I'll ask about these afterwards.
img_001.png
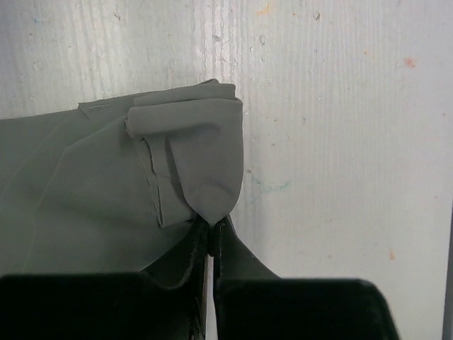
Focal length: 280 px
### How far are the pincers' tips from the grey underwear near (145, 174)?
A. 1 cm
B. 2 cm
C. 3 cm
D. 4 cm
D. 4 cm

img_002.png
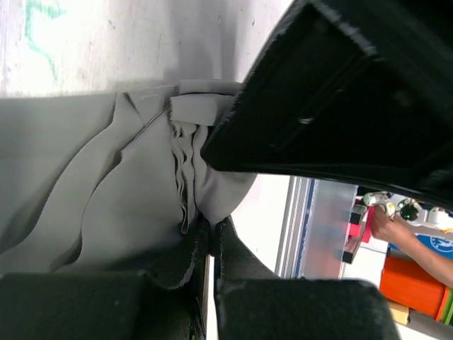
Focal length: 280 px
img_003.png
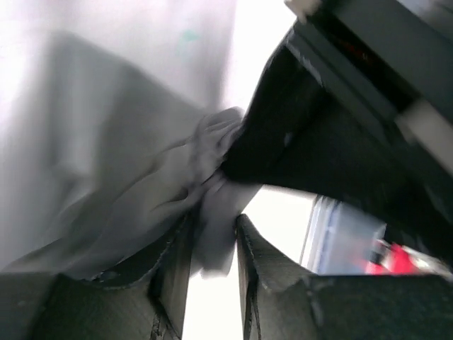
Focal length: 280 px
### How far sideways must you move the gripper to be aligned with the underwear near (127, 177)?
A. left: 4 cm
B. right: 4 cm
A. left: 4 cm

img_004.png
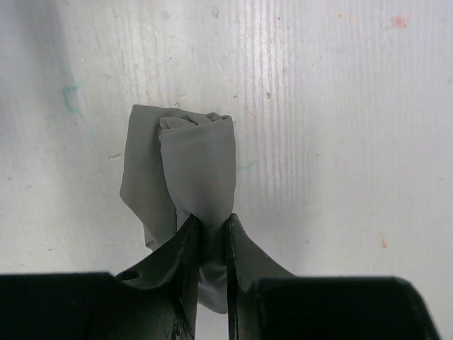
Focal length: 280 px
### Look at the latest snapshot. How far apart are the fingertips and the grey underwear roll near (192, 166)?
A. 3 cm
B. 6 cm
A. 3 cm

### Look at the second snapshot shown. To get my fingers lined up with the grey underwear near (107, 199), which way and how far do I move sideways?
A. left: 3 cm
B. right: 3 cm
A. left: 3 cm

